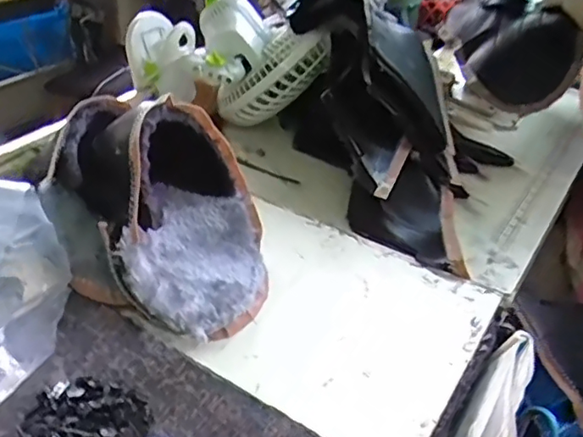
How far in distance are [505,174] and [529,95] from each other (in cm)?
16.6

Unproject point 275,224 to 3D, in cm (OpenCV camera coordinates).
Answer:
(-1.8, 0.6, 67.7)

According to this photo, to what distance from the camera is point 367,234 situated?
27.74 inches

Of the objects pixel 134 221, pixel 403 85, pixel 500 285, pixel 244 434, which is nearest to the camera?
pixel 244 434

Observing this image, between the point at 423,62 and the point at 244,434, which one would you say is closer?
the point at 244,434

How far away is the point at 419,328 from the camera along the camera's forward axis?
1.870 feet

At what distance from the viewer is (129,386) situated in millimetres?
462

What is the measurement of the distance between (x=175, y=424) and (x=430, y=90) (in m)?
0.56

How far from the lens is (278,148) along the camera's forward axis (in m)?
0.89

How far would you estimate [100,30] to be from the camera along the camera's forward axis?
2240 mm

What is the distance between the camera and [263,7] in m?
0.99

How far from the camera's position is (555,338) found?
80.5 cm

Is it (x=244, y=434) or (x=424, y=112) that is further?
(x=424, y=112)

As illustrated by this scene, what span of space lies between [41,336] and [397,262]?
1.233ft

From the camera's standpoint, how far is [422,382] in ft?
1.68

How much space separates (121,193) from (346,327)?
249mm

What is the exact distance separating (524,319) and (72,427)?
627 millimetres

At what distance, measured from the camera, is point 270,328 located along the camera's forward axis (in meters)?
0.56

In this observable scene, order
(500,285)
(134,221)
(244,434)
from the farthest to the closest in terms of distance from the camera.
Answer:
(500,285), (134,221), (244,434)

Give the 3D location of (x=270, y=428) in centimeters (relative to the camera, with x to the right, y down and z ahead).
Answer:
(-1.6, 16.0, 44.0)

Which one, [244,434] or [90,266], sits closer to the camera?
[244,434]

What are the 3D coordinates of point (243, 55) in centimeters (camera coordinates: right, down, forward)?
(-7.1, -24.2, 85.5)

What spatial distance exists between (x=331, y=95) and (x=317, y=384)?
0.41m
